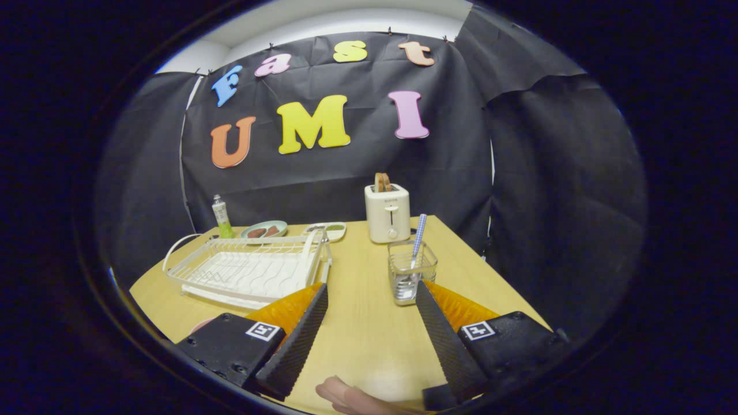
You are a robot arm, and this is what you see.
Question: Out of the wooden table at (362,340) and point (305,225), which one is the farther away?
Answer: point (305,225)

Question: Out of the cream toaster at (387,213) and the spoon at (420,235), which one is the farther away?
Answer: the cream toaster

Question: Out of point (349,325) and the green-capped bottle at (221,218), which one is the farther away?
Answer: the green-capped bottle at (221,218)

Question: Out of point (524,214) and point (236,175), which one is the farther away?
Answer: point (236,175)

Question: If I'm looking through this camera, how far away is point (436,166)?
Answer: about 81.4 cm

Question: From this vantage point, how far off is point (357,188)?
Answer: about 82.4 cm

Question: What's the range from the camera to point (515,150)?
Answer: about 58.7 cm

